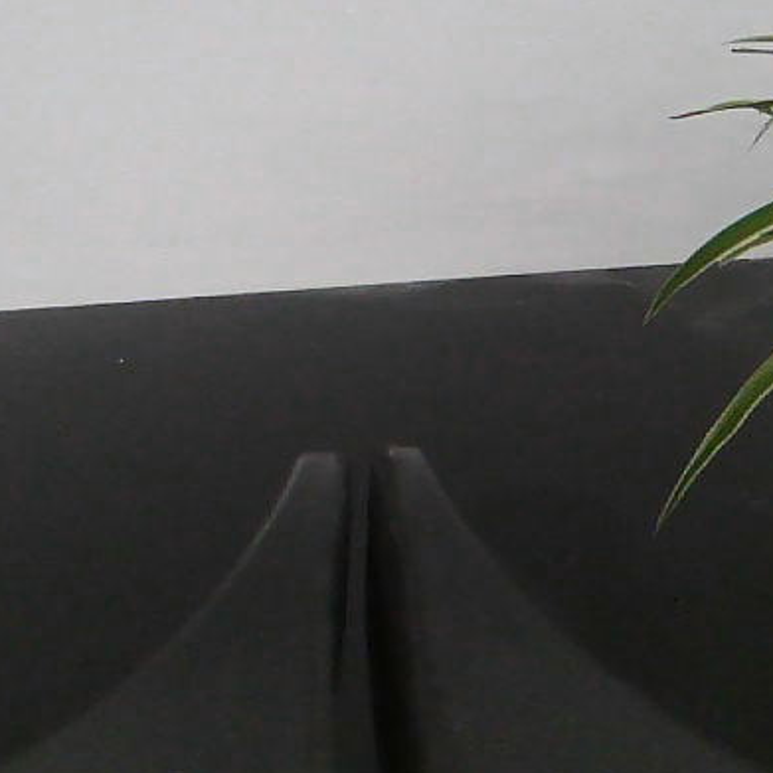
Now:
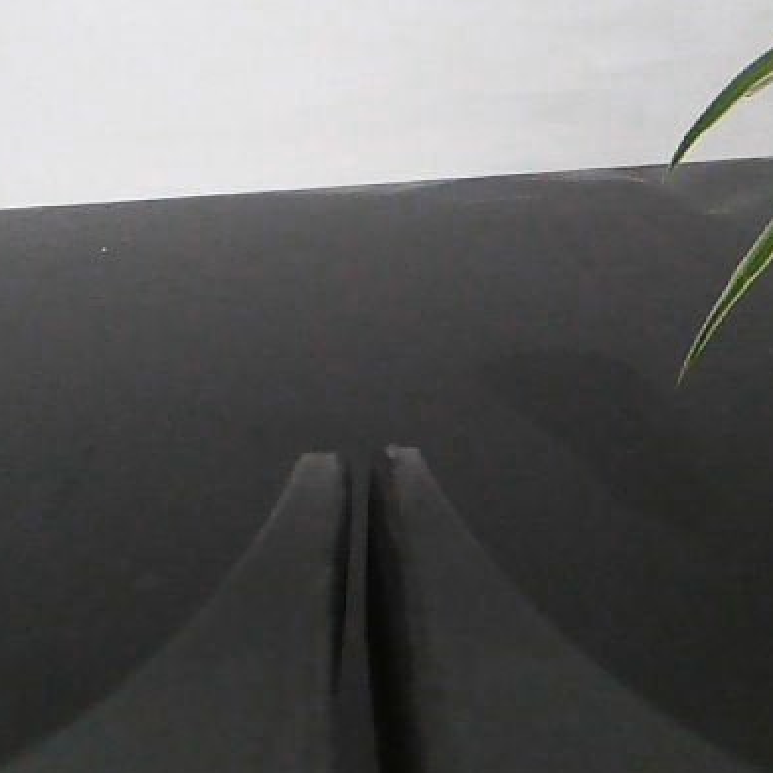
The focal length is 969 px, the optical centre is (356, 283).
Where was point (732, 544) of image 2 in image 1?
[699, 714]
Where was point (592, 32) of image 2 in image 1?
[585, 144]
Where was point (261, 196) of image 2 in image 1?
[270, 299]
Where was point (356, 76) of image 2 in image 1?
[361, 185]
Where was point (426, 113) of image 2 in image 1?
[426, 219]
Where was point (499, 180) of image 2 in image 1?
[496, 283]
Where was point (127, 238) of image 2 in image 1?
[143, 348]
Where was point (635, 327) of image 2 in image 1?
[620, 462]
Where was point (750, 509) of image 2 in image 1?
[717, 674]
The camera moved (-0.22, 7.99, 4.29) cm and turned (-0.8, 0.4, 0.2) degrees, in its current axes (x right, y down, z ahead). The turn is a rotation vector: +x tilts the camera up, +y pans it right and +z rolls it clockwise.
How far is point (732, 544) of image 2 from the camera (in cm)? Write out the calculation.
In image 1: (699, 714)
Lens distortion: small
Corrected for the turn = (699, 714) rotated by (0.8, -0.4, -0.2) degrees = (691, 696)
Disparity in y = 696 − 544 = 152 px
Pixels from centre = 696 − 283 = 413 px
Depth = (focal length × move down − pixels from centre × move ahead) ÷ disparity = (969 × 7.99 − 413 × 4.29) ÷ 152 = (7742.31 − 1771.77) ÷ 152 = 5970.54 ÷ 152 = 39.3 cm
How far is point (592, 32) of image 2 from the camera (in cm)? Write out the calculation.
In image 1: (585, 144)
Lens distortion: small
Corrected for the turn = (585, 144) rotated by (0.8, -0.4, -0.2) degrees = (578, 130)
Disparity in y = 130 − 32 = 98 px
Pixels from centre = 130 − 283 = -153 px
Depth = (focal length × move down − pixels from centre × move ahead) ÷ disparity = (969 × 7.99 − (-153) × 4.29) ÷ 98 = (7742.31 − (-656.37)) ÷ 98 = 8398.68 ÷ 98 = 85.7 cm
